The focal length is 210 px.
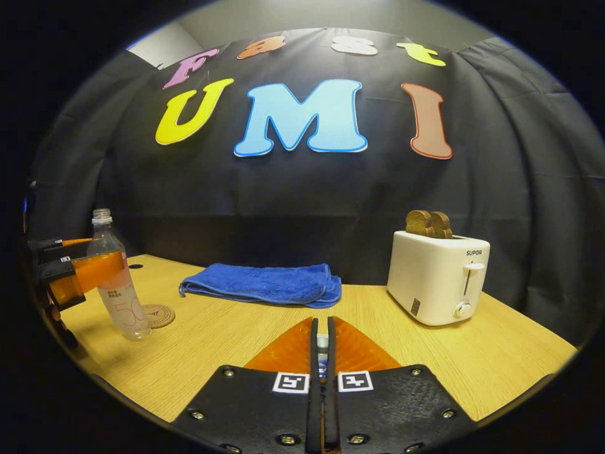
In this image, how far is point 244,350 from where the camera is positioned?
0.205m

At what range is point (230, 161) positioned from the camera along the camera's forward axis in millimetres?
482

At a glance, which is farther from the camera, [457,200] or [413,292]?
[457,200]

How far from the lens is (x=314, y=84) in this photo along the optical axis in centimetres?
44.7

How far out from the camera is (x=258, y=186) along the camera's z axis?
47.8 cm

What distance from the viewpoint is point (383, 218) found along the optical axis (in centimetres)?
44.6

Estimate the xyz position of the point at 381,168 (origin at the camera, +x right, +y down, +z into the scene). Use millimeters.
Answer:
(187, -161, 437)

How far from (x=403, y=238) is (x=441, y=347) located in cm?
23.9

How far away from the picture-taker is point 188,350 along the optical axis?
18.1 centimetres

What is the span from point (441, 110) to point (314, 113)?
397 millimetres

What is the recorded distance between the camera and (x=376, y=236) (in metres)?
0.451

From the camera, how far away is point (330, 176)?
1.482 feet

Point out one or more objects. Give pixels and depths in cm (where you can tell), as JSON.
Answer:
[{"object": "folded blue towel", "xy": [263, 284], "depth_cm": 39.9}, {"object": "round coaster", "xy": [159, 315]}, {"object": "teapot lid", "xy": [322, 350]}, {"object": "bottle", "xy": [121, 308]}, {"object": "white toaster", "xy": [439, 277], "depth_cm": 22.5}, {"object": "wooden table", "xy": [218, 353], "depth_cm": 19.0}]

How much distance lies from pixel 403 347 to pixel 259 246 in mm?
411

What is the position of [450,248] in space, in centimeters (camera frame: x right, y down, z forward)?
(20.0, 3.2, 21.6)

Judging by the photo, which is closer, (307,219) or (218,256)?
(307,219)

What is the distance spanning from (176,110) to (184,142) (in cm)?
20.3

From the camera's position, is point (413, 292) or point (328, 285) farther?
point (328, 285)
